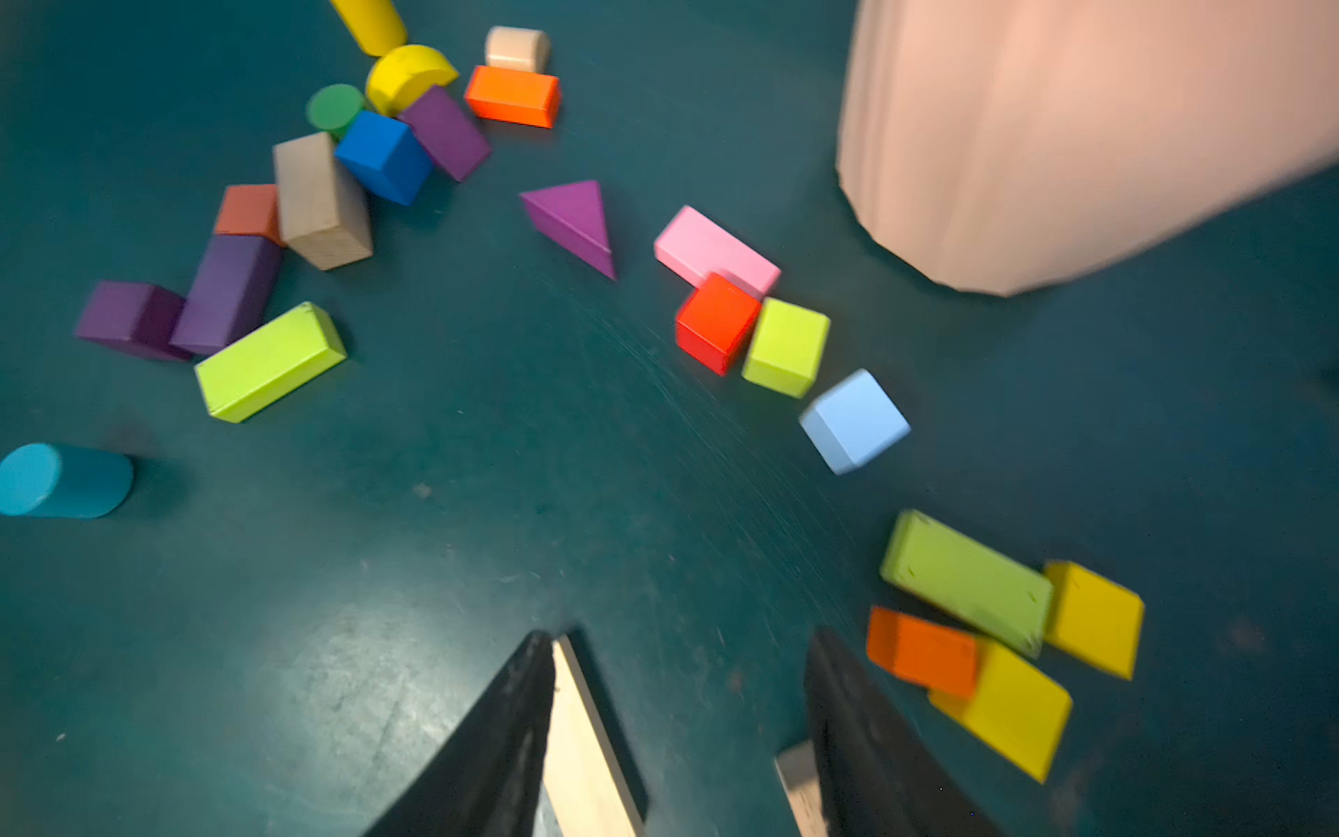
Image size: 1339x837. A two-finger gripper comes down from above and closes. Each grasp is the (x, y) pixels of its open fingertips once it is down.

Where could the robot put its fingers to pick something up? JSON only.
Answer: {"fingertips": [[790, 468], [889, 385]]}

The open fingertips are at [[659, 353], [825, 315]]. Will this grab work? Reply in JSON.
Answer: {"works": true}

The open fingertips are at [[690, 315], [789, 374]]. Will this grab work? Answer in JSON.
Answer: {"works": false, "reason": "finger_hits_object"}

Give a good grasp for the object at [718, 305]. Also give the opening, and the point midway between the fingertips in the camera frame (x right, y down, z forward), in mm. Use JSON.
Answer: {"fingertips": [[726, 399], [762, 299]], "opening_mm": 55, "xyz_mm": [38, -22, 239]}

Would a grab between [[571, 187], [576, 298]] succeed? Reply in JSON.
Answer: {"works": true}

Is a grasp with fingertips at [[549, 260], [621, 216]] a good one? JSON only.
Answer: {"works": true}

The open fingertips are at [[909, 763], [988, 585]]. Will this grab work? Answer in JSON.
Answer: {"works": true}

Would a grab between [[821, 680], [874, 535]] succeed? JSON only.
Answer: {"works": false, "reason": "slips"}

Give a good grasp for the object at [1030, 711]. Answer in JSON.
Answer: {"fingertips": [[916, 731], [970, 605]]}

